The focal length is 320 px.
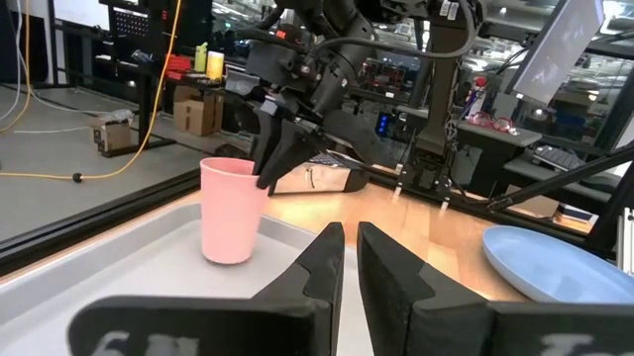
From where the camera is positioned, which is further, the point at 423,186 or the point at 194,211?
the point at 423,186

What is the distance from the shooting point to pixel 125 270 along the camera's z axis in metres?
0.319

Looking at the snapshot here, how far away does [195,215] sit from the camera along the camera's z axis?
436 millimetres

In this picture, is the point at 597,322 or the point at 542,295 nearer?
the point at 597,322

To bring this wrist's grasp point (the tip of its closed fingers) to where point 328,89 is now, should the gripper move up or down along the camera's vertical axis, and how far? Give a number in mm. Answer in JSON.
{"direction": "up", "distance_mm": 112}

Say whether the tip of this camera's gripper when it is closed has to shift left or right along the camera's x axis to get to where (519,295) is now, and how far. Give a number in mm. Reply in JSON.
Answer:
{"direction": "right", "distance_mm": 275}

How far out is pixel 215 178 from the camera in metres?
0.330

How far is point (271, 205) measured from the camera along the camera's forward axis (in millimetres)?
540

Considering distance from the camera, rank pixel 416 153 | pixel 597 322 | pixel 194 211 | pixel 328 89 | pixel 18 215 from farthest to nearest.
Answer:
1. pixel 18 215
2. pixel 416 153
3. pixel 194 211
4. pixel 328 89
5. pixel 597 322

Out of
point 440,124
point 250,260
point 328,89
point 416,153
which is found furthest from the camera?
point 416,153

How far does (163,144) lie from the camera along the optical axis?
298.8cm

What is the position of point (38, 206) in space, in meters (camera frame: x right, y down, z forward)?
(-1.550, 0.140, 1.745)

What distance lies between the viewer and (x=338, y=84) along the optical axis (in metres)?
0.331

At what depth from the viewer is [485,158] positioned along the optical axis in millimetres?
1092

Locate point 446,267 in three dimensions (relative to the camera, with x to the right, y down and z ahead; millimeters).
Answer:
(191, 131, 481)

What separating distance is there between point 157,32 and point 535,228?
2.239m

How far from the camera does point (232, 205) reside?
34.8 centimetres

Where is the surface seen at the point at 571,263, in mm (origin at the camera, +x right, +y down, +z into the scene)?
(453, 149, 572)

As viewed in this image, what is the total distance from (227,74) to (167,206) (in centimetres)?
183.6

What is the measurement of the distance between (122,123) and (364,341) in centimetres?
276.4

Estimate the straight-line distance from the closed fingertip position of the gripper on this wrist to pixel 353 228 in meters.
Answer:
0.426

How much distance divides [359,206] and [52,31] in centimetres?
421.4

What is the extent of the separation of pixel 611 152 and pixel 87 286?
84.5cm

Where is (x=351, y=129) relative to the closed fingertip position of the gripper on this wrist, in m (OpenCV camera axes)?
(0.021, -0.070, 0.205)

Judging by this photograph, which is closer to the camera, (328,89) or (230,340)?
(230,340)

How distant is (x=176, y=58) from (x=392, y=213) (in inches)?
83.53

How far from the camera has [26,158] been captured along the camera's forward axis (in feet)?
7.168
